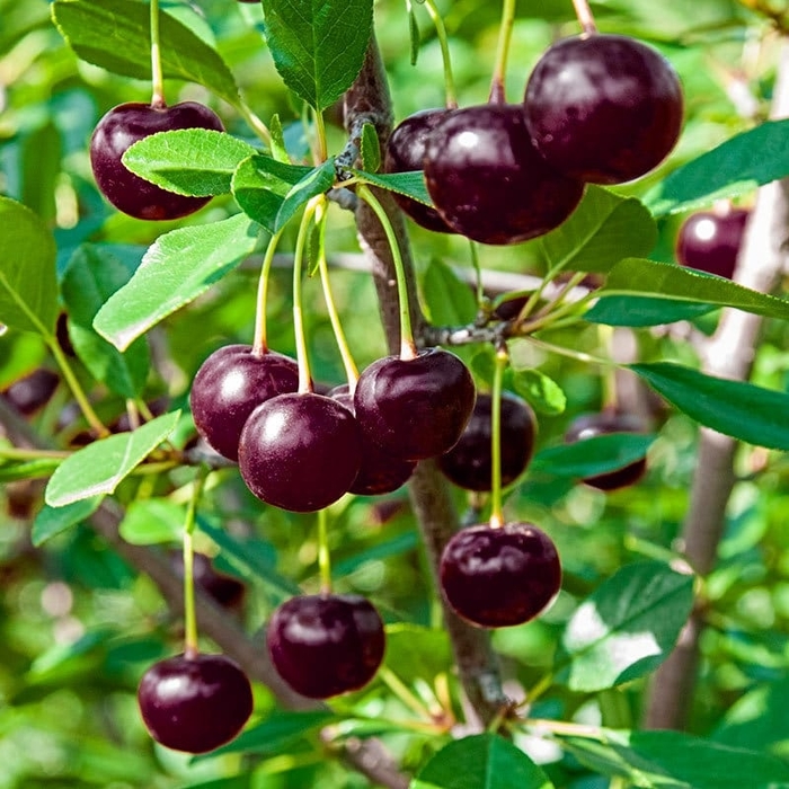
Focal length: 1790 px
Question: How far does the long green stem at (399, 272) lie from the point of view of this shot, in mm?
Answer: 309 millimetres

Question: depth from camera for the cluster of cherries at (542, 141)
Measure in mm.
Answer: 260 millimetres

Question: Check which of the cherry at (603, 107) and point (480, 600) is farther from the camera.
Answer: Point (480, 600)

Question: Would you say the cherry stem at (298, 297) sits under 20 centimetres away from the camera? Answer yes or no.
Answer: No

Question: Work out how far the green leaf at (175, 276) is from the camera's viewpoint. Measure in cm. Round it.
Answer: 27 centimetres

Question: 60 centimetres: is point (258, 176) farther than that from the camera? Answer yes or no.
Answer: No

